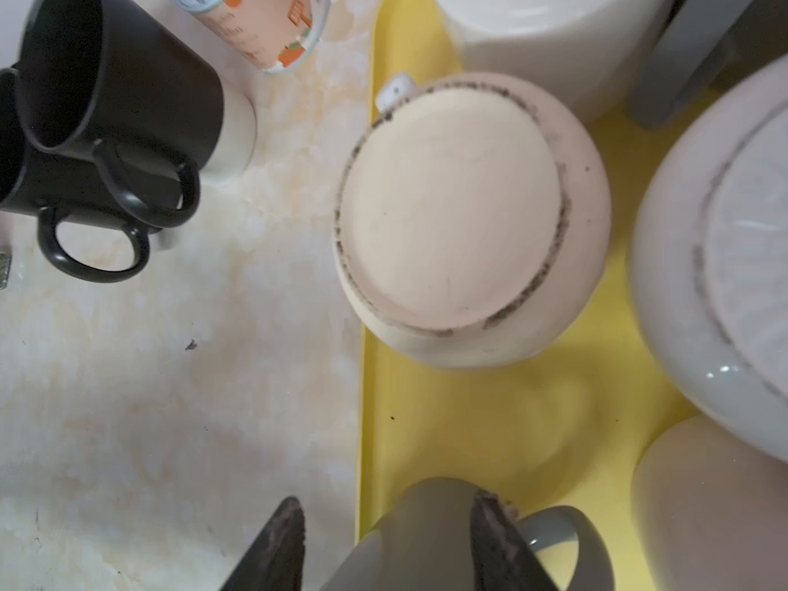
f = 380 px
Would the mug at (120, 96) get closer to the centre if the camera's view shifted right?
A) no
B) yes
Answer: A
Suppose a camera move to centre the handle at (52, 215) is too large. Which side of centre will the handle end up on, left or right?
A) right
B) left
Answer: A
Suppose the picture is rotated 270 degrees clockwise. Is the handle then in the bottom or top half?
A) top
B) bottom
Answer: B
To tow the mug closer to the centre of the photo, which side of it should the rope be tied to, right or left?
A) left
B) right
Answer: B
